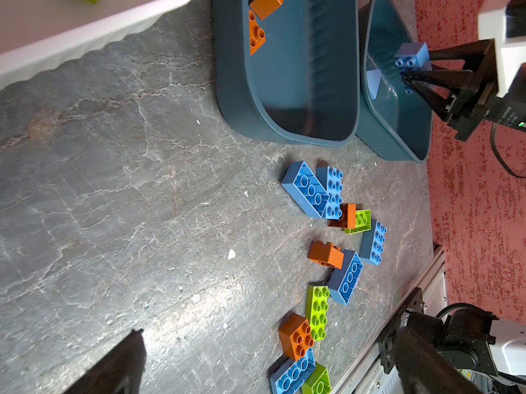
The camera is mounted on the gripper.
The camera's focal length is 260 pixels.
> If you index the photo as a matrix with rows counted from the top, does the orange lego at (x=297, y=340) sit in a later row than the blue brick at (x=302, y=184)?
Yes.
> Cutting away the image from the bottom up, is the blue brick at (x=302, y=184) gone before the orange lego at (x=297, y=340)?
No.
